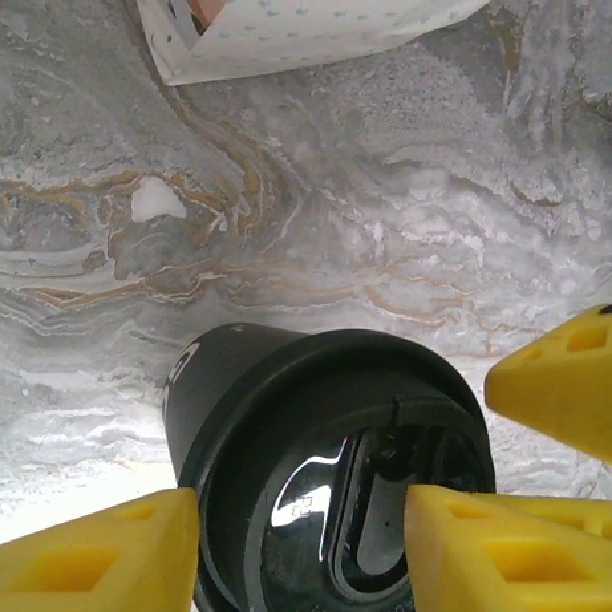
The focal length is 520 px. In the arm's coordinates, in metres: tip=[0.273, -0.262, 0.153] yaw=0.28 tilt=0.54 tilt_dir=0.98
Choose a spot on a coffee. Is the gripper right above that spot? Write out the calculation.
Coffee: pixel (299, 438)
Spot straight below the gripper: (266, 480)
Offset right in the picture ≈ 0.008 m
Offset up in the picture ≈ 0.008 m
Picture right, in the arm's axes = (cos(yaw), sin(yaw)) = (cos(0.28), sin(0.28)) = (0.961, 0.276)
Picture up, in the arm's axes = (-sin(yaw), cos(yaw)) = (-0.276, 0.961)
Move = offset right × picture right + offset up × picture up = 0.008 × (0.961, 0.276) + 0.008 × (-0.276, 0.961) = (0.005, 0.010) m
New position = tip + move = (0.273, -0.262) + (0.005, 0.010) = (0.278, -0.252) m
Length of the move = √(0.005² + 0.010²) = 0.011 m
Lined up (within 0.02 m)? 0.011 < 0.02, so yes
